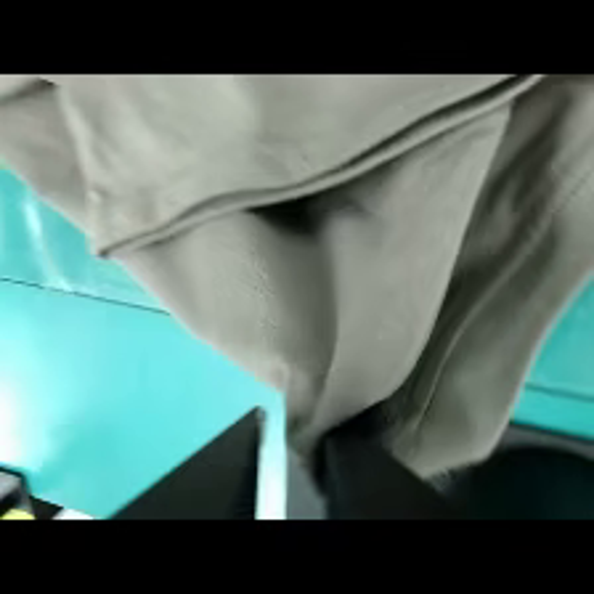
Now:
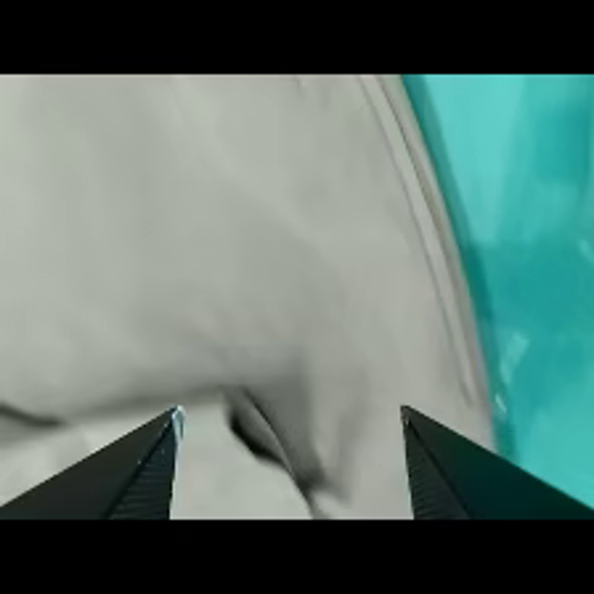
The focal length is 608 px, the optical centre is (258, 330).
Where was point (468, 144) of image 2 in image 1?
out of view
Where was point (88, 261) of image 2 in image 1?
out of view
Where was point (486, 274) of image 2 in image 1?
out of view
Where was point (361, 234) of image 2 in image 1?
out of view
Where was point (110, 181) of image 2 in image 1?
out of view
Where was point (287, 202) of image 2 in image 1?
out of view
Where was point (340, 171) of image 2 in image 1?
out of view
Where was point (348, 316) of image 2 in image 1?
out of view
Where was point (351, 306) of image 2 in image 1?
out of view
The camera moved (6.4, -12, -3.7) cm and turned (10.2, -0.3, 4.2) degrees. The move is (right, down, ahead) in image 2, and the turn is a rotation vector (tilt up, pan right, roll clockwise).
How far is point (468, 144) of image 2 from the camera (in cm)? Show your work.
In image 1: out of view, so can't triangulate
Estimated depth ~ 22.2 cm
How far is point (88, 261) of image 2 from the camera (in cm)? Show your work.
In image 1: out of view, so can't triangulate
Estimated depth ~ 29.5 cm
